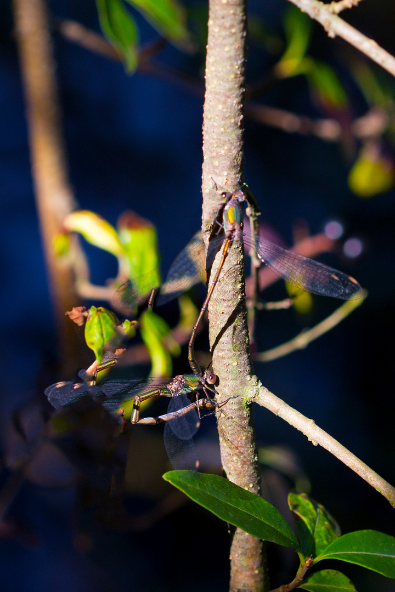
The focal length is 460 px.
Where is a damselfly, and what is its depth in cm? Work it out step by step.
Position in the image: (262, 250)
Endpoints: (118, 289), (349, 275)
Span in the image = sqrt((349 - 118)^2 + (289 - 275)^2) = 231 px
Actual span ≈ 4.3 cm
Distance = focal length * actual span / span in the image = 460 * 4.3 / 231 = 8.6 cm
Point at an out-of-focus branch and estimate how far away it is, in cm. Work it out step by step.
Position in the image: (143, 54)
Endpoints: (53, 22), (202, 85)
Span in the image = sqrt((202 - 53)^2 + (85 - 22)^2) = 162 px
Actual span ≈ 4.7 cm
Distance = focal length * actual span / span in the image = 460 * 4.7 / 162 = 13.3 cm
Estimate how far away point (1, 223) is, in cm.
16.2
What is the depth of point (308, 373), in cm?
17.5
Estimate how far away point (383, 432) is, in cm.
15.8
